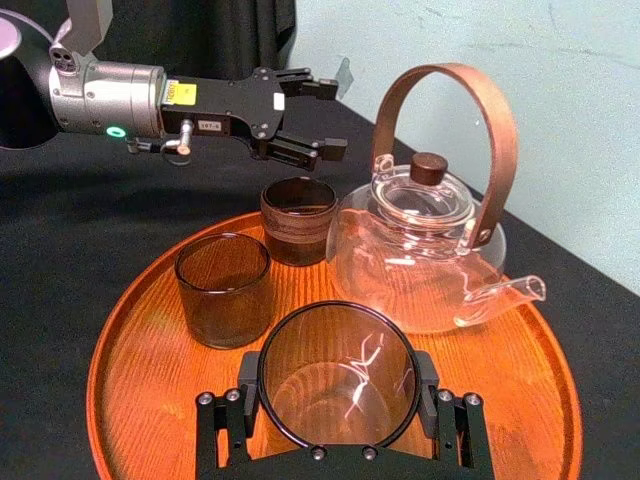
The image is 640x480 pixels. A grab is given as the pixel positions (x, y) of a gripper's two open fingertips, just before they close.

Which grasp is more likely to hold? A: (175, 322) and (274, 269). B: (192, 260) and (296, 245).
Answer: A

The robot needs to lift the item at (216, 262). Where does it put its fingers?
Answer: [[165, 301], [285, 282]]

